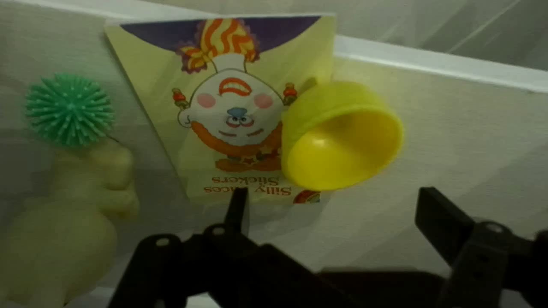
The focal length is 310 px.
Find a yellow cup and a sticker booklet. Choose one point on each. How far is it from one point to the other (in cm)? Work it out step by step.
Yellow cup: at (342, 139), depth ~ 17.1 cm
Sticker booklet: at (231, 107), depth ~ 17.2 cm
Offset in the image plane ~ 6.3 cm
Depth offset = 17.2 - 17.1 = 0.1 cm
Distance = sqrt(offset in the image plane**2 + depth offset**2) = sqrt(6.3**2 + 0.1**2) = 6.3 cm
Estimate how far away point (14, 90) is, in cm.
17.2
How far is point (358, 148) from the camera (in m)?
0.170
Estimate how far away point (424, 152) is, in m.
0.199
